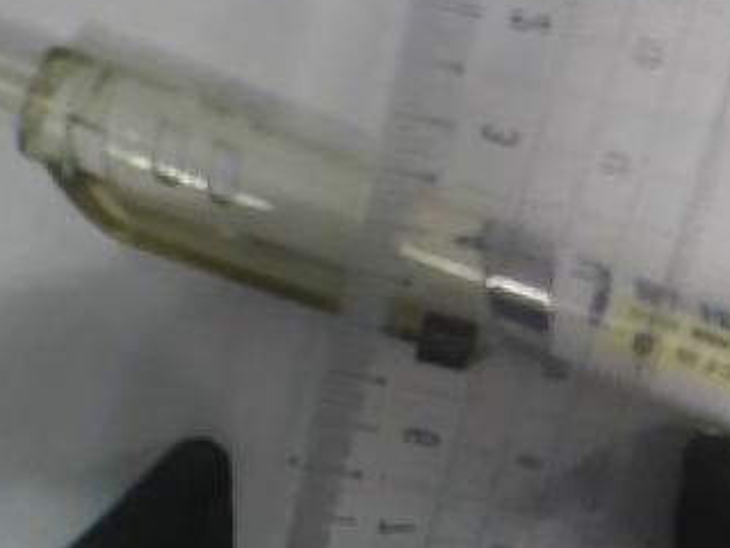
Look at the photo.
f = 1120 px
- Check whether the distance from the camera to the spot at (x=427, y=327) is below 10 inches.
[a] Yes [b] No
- [a]
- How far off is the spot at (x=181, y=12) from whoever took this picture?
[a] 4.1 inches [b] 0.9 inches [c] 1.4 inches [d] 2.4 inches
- [a]
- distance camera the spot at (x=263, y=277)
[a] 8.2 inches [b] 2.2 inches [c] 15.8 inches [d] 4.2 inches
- [d]
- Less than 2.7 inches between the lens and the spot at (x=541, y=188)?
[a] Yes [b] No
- [b]
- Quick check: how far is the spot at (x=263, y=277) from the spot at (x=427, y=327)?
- 0.6 inches
